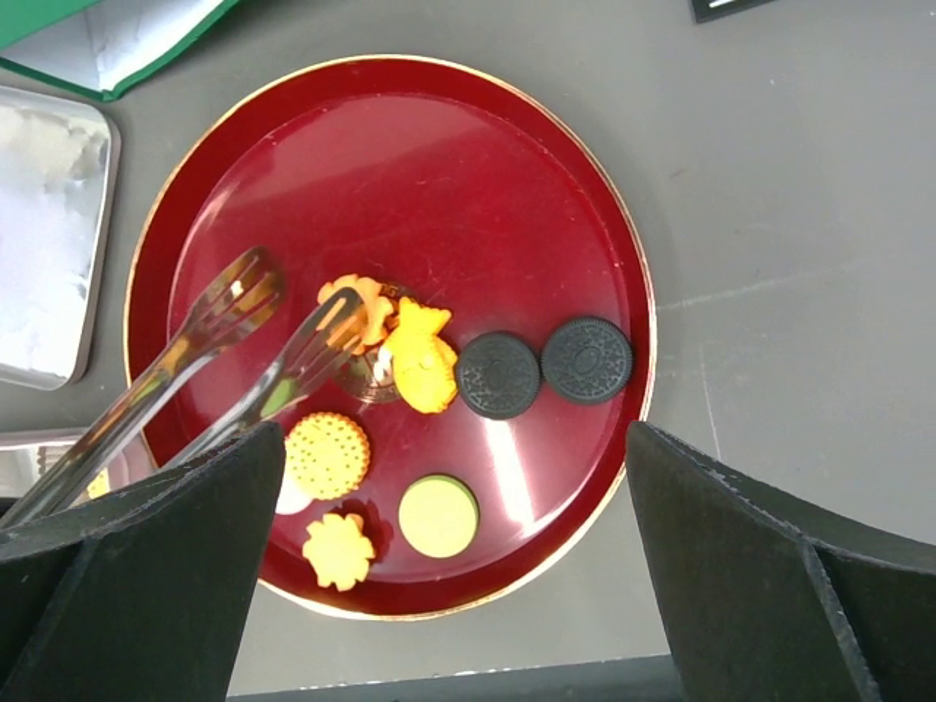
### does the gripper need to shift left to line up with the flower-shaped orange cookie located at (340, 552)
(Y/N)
Y.

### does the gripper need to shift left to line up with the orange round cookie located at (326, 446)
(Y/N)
Y.

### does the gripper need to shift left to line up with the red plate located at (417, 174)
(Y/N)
Y.

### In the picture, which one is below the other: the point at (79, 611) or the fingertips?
The point at (79, 611) appears below the fingertips in the picture.

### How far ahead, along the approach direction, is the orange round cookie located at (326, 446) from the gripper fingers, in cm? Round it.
Roughly 9 centimeters.

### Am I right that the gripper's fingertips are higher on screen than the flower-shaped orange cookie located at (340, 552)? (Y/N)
Y.

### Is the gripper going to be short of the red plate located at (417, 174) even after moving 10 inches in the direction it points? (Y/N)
N.

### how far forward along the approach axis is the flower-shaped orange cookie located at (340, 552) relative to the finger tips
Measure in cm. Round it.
It's 4 centimeters.

